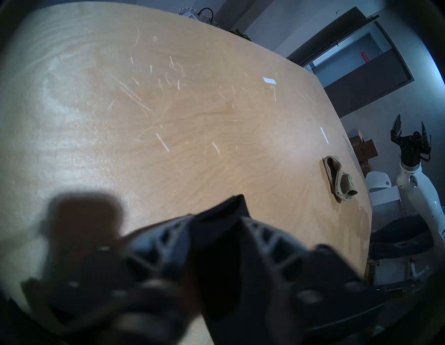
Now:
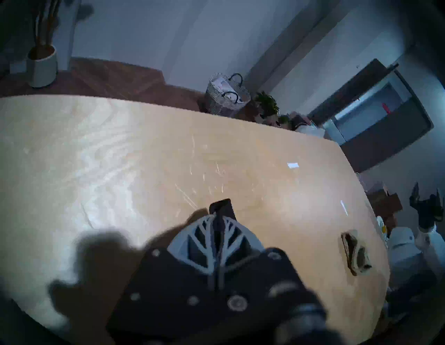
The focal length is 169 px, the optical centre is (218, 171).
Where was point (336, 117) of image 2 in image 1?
[314, 63]
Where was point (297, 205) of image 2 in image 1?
[275, 120]
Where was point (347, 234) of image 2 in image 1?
[329, 158]
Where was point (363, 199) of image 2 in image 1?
[342, 133]
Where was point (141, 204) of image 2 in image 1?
[61, 93]
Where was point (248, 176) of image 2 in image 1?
[214, 79]
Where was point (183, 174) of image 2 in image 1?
[121, 62]
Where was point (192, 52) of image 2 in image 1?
out of view
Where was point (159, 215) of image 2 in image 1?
[84, 105]
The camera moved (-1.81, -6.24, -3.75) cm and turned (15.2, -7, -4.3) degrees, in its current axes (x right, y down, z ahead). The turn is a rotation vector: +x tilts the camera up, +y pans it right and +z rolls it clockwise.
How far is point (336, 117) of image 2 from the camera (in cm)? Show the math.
In image 1: (314, 63)
Lens distortion: too large to triangulate
Depth ≈ 486.5 cm
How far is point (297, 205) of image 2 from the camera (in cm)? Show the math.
In image 1: (275, 120)
Lens distortion: small
Without the rotation = (275, 120) rotated by (-15.2, 7, 4.3) degrees = (298, 170)
Disparity in y = 170 − 205 = -35 px
Pixels from centre = 170 − 171 = -1 px
Depth = (focal length × move down − pixels from centre × move ahead) ÷ disparity = (169 × (-6.24) − (-1) × (-3.75)) ÷ (-35) = (-1054.56 − 3.75) ÷ (-35) = -1058.31 ÷ (-35) = 30.2 cm
